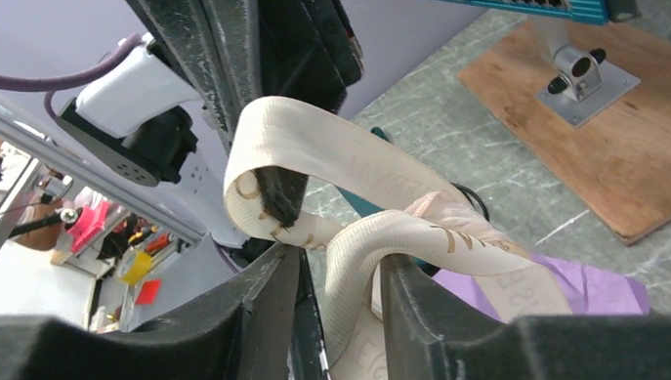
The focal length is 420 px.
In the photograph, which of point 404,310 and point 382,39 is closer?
point 404,310

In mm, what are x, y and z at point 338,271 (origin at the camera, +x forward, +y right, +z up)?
(135, 1, -26)

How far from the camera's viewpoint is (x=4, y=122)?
78.6 cm

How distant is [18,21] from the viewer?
28.99 inches

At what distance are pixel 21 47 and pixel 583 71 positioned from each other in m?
0.909

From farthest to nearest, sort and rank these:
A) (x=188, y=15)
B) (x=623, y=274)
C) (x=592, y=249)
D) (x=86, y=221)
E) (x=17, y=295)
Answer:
(x=17, y=295), (x=86, y=221), (x=592, y=249), (x=623, y=274), (x=188, y=15)

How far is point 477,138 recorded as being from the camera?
26.76 inches

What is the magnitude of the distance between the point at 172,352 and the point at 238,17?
11.2 centimetres

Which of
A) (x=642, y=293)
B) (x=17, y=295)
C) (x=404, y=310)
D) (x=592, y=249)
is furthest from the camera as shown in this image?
(x=17, y=295)

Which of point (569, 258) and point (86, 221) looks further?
point (86, 221)

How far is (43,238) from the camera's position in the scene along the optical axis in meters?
1.523

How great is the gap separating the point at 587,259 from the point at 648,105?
216mm

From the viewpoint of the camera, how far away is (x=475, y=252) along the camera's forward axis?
0.139 m

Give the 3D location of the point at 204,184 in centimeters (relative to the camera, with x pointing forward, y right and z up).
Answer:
(58.7, -17.9, 0.8)

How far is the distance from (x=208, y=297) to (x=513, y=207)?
21.65 inches

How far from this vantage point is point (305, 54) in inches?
6.48

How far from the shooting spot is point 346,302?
13.9 cm

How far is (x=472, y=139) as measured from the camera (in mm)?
686

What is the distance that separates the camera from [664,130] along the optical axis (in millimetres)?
485

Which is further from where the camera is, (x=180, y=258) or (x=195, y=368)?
(x=180, y=258)

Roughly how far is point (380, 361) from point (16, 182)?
108.0 centimetres

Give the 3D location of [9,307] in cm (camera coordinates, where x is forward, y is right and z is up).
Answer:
(266.5, -200.8, -72.2)

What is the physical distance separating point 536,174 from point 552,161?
27mm
